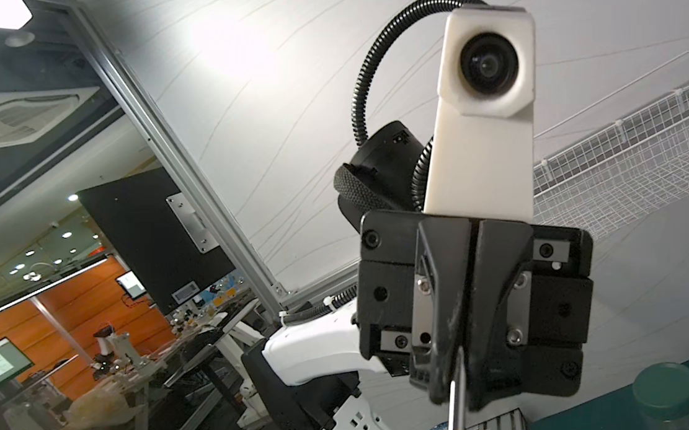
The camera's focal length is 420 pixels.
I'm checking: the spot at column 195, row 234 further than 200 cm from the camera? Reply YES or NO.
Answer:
NO
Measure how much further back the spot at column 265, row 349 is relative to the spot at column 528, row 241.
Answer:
Roughly 32.4 cm farther from the camera.
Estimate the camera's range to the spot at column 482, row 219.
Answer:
About 16.4 cm.
